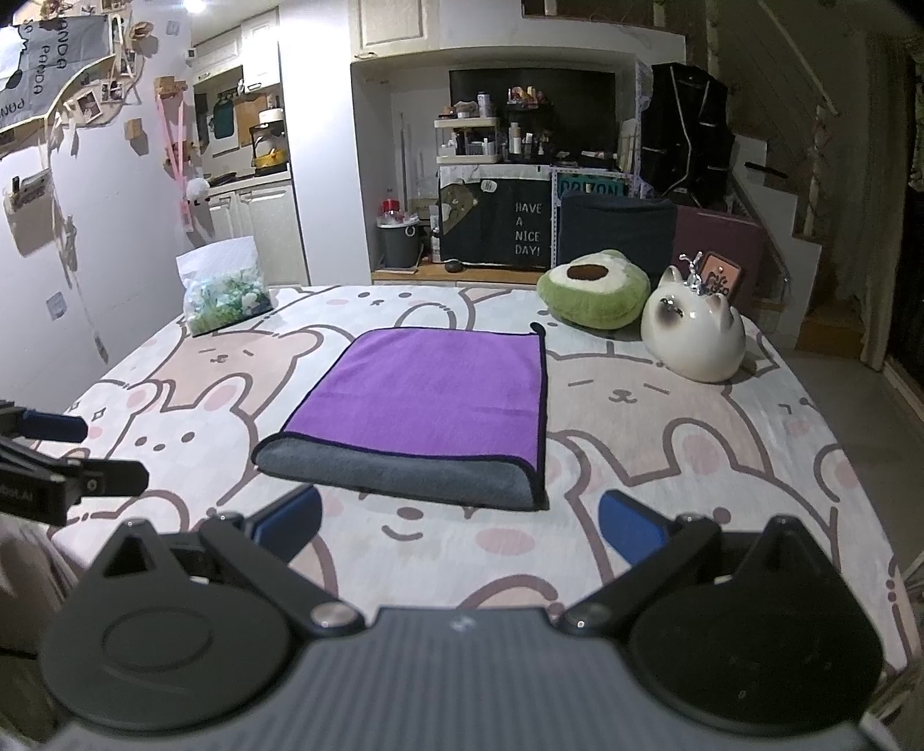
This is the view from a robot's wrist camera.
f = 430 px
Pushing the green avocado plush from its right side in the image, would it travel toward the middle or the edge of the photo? the middle
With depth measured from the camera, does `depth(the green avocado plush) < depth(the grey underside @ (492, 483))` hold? no
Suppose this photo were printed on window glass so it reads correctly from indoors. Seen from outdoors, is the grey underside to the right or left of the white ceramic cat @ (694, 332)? right
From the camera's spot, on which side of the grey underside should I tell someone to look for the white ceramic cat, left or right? right
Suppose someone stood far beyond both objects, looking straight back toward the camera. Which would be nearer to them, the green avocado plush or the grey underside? the green avocado plush
